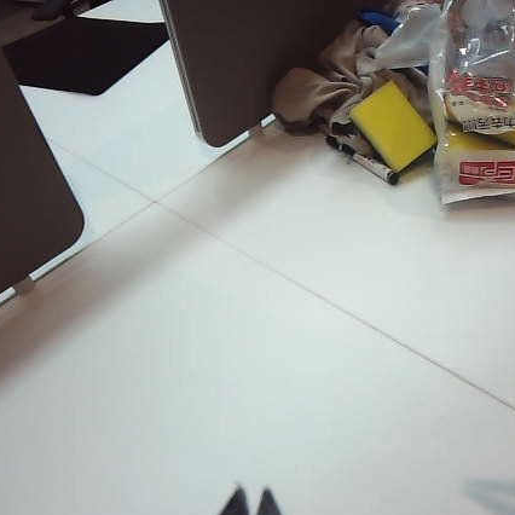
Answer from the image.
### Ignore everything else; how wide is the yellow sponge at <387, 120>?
0.103 meters

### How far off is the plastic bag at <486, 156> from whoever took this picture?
0.649 meters

